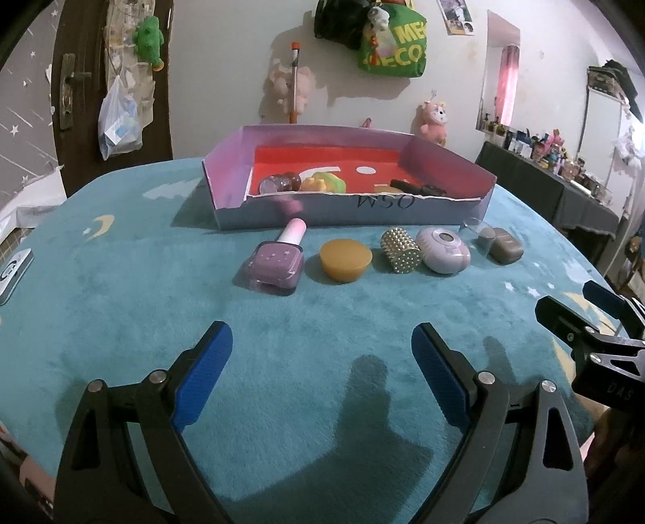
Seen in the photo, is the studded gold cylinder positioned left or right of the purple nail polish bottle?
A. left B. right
B
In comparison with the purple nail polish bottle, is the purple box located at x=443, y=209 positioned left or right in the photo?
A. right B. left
A
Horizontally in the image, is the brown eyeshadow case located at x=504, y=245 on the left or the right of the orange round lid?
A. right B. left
A
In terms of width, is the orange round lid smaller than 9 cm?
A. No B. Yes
B
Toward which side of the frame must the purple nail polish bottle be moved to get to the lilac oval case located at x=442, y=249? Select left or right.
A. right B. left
A
